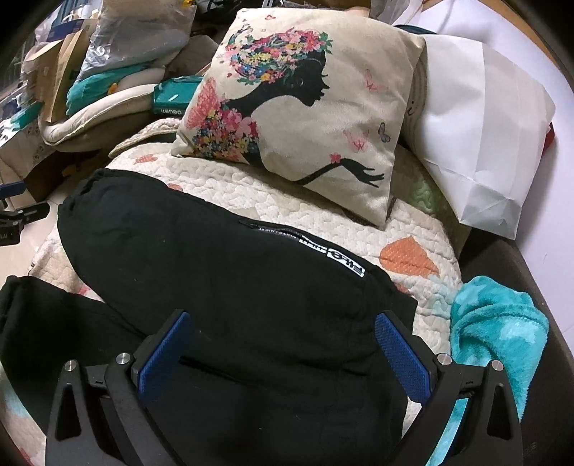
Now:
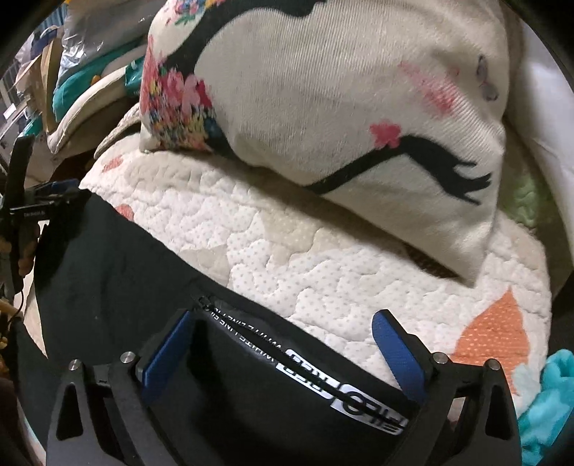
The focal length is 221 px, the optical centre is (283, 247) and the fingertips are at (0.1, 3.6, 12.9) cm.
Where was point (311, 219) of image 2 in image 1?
[297, 198]
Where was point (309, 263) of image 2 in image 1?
[299, 215]
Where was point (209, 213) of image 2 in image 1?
[241, 192]
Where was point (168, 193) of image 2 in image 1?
[210, 180]
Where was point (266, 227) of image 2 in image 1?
[275, 201]
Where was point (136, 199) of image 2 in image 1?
[183, 181]
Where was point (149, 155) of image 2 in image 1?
[181, 158]
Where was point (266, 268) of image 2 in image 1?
[278, 217]
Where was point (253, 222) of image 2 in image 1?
[267, 198]
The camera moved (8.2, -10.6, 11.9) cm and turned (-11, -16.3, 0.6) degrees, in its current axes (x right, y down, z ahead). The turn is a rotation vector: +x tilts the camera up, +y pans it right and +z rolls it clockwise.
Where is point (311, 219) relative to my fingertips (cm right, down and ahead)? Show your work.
In image 1: (297, 198)
Lens distortion: small
Without the rotation = (297, 198) rotated by (11, 16.3, -0.6) degrees = (366, 145)
Shift in y = 145 − 219 = -74 px
Pixels from centre = 145 − 247 = -102 px
Depth = (focal length × move down − pixels from centre × move ahead) ÷ shift = (221 × (-10.6) − (-102) × 11.9) ÷ (-74) = (-2342.6 − (-1213.8)) ÷ (-74) = -1128.8 ÷ (-74) = 15.3 cm
Right of the camera = (x − centre x) × depth ÷ focal length = (311 − 283) × 15.3 ÷ 221 = 1.9 cm
Down from the camera = (y − centre y) × depth ÷ focal length = (219 − 247) × 15.3 ÷ 221 = -1.9 cm
Offset = (right, down, depth) − fingertips = (1.9, -1.9, 15.3) − (0.1, 3.6, 12.9) = (1.8, -5.5, 2.4) cm
Would closing now pinch that exact spot? no
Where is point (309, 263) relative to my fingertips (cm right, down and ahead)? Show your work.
In image 1: (299, 215)
Lens distortion: small
Without the rotation = (299, 215) rotated by (11, 16.3, -0.6) degrees = (368, 165)
Shift in y = 165 − 263 = -98 px
Pixels from centre = 165 − 247 = -82 px
Depth = (focal length × move down − pixels from centre × move ahead) ÷ shift = (221 × (-10.6) − (-82) × 11.9) ÷ (-98) = (-2342.6 − (-975.8)) ÷ (-98) = -1366.8 ÷ (-98) = 13.9 cm
Right of the camera = (x − centre x) × depth ÷ focal length = (309 − 283) × 13.9 ÷ 221 = 1.6 cm
Down from the camera = (y − centre y) × depth ÷ focal length = (263 − 247) × 13.9 ÷ 221 = 1.0 cm
Offset = (right, down, depth) − fingertips = (1.6, 1.0, 13.9) − (0.1, 3.6, 12.9) = (1.5, -2.6, 1.0) cm
Would closing now pinch that exact spot? no
